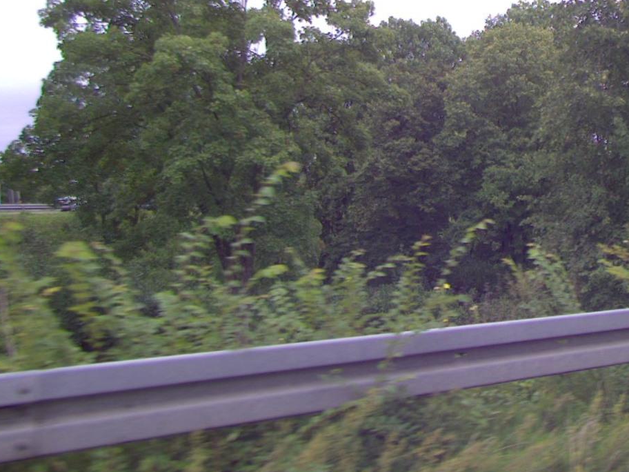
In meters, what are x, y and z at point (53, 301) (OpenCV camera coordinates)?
(-8.91, 2.12, 26.35)

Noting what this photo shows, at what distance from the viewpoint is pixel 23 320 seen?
25320mm

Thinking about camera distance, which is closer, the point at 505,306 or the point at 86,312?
the point at 505,306

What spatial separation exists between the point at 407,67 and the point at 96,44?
24870mm

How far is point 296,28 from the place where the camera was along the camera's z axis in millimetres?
17735

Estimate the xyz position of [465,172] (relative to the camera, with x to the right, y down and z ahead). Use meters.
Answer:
(7.50, -3.05, 33.20)

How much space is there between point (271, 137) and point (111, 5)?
25.7 ft

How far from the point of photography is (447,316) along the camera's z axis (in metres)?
27.0

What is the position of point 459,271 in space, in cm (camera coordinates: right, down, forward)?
(820, 195, 3787)

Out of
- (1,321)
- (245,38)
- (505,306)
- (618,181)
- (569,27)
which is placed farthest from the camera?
(1,321)

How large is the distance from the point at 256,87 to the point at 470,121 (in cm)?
1687

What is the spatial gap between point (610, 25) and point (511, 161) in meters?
21.0

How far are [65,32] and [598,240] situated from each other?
13.8 m

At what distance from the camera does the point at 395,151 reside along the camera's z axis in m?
32.3

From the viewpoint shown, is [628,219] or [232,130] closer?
[628,219]

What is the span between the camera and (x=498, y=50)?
1198 inches

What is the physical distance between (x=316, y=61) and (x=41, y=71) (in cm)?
775

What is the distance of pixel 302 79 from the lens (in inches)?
761

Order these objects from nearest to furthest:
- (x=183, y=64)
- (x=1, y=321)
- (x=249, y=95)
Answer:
1. (x=183, y=64)
2. (x=249, y=95)
3. (x=1, y=321)

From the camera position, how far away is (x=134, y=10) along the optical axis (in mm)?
21438

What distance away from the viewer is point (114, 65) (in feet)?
60.2

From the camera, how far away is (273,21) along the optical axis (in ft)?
53.4

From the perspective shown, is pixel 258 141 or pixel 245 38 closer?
pixel 258 141
